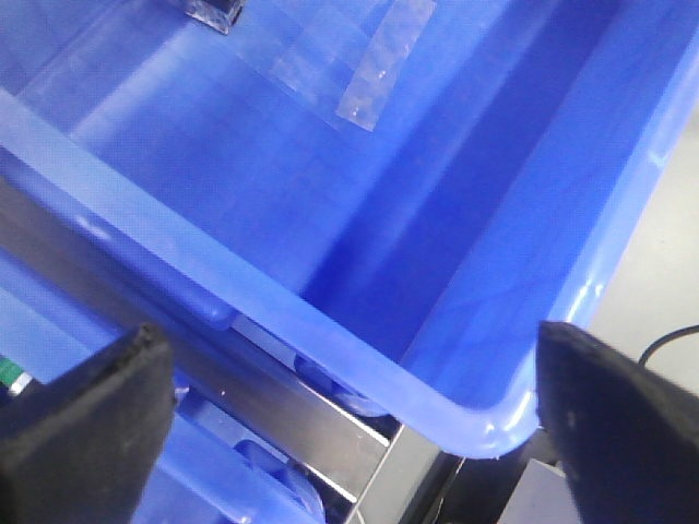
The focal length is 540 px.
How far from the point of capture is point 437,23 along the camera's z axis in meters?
0.41

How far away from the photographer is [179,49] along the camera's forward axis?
1.220ft

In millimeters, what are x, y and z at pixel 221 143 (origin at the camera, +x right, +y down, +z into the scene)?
(-86, -64, 360)

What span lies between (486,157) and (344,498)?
0.25 m

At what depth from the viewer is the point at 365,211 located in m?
0.37

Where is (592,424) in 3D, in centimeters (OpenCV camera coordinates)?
(4.0, 3.0, 9.0)

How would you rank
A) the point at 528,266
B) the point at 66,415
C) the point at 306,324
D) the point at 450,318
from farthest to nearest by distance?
the point at 450,318 > the point at 528,266 > the point at 306,324 > the point at 66,415

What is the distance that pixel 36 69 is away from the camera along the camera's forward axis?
0.35m

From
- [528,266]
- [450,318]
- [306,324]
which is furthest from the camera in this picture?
[450,318]

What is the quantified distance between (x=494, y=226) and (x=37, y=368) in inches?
11.17

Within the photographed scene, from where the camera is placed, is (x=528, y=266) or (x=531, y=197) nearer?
(x=528, y=266)

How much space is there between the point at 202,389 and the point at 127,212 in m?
0.16

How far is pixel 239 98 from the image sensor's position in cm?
37.0

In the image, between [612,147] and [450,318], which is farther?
[450,318]

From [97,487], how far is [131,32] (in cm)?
35.7

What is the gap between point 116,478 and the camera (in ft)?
0.29

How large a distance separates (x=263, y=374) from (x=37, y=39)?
0.817 feet

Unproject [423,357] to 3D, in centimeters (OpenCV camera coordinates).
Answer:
(4.2, 6.7, 30.9)

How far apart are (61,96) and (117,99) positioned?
0.03 metres

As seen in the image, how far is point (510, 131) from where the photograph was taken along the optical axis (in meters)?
0.41

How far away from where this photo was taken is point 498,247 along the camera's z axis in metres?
0.33

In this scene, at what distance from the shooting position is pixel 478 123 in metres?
0.41
